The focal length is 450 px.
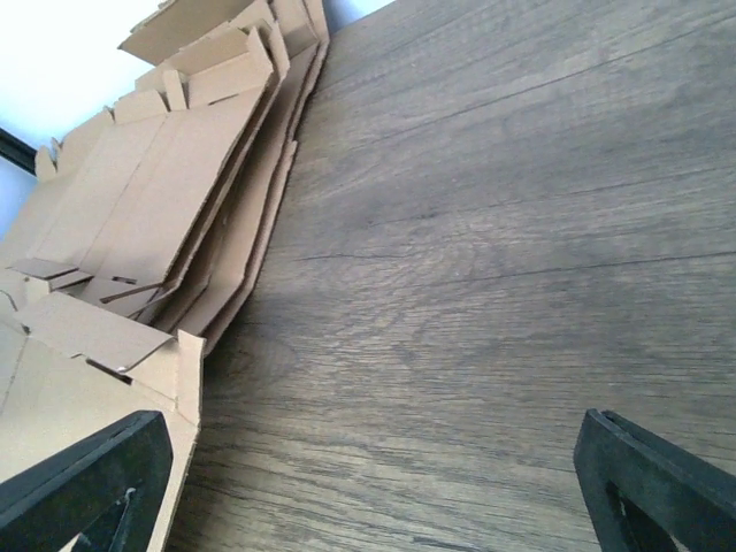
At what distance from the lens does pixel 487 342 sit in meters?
0.197

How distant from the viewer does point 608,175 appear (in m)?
0.203

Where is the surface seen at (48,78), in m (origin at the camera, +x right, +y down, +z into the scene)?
(-0.421, -0.262, 0.589)

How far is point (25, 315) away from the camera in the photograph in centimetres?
26.5

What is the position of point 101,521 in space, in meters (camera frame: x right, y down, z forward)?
(-0.047, 0.044, 0.080)

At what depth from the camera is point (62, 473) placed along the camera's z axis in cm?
6.8

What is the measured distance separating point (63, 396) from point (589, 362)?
28.8 cm

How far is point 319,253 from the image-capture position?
0.285 meters

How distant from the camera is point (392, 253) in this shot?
0.251m

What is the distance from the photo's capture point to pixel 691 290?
16.3 cm

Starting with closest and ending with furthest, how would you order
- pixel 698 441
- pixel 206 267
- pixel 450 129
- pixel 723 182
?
pixel 698 441, pixel 723 182, pixel 450 129, pixel 206 267

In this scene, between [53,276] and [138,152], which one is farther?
[138,152]

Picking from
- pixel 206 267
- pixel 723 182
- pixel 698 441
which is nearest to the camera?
pixel 698 441

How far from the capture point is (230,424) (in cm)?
25.6

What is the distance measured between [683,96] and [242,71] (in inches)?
13.78

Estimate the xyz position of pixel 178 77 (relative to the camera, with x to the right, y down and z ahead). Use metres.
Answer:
(-0.195, -0.206, 0.463)

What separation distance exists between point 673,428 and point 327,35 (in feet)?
1.326

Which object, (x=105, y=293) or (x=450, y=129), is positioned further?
(x=105, y=293)

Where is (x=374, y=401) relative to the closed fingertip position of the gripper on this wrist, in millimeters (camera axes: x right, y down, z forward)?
(2, 25, 118)

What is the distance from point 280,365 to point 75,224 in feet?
1.213

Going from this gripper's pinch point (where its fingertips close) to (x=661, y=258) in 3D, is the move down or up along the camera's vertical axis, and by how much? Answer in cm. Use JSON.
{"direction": "up", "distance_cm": 4.1}

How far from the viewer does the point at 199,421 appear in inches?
7.80

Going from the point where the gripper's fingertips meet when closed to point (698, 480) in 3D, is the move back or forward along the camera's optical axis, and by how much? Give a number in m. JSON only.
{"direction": "back", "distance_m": 0.030}

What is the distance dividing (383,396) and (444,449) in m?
0.039

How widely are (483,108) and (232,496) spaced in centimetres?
25.8

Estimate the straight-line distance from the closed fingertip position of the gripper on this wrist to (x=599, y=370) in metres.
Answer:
0.112

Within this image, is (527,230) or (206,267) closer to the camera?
(527,230)
